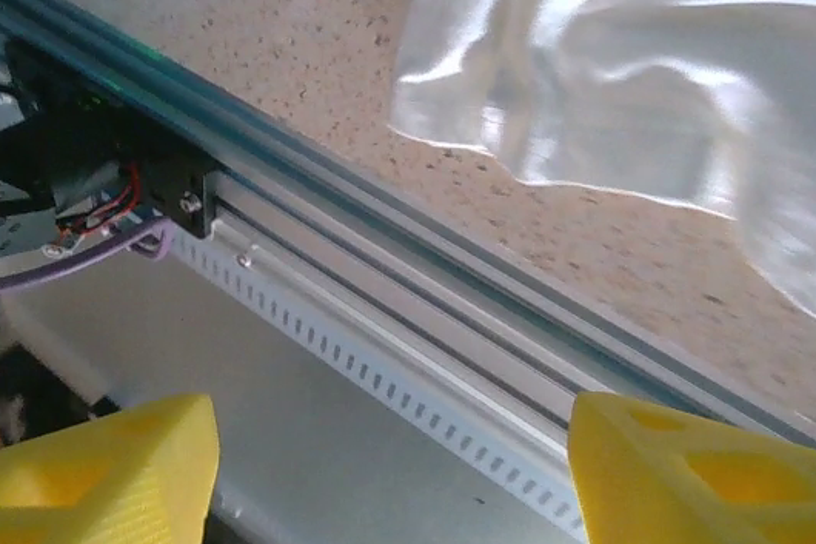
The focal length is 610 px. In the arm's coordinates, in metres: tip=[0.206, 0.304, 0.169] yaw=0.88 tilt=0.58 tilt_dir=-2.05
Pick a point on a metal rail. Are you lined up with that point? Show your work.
Metal rail: at (394, 298)
Where the gripper would land: (641, 77)
Offset right in the picture ≈ -0.104 m
Offset up in the picture ≈ -0.155 m
Picture right, in the arm's axes = (cos(yaw), sin(yaw)) = (cos(0.88), sin(0.88)) = (0.637, 0.771)
Picture up, in the arm's axes = (-sin(yaw), cos(yaw)) = (-0.771, 0.637)
Move = offset right · picture right + offset up · picture up = -0.104 · (0.637, 0.771) + (-0.155) · (-0.771, 0.637) = (0.053, -0.179) m
New position = tip + move = (0.206, 0.304) + (0.053, -0.179) = (0.259, 0.125) m
Distance to move = √(0.053² + (-0.179)²) = 0.187 m
Lined up (within 0.02 m)? 0.187 ≥ 0.02, so no
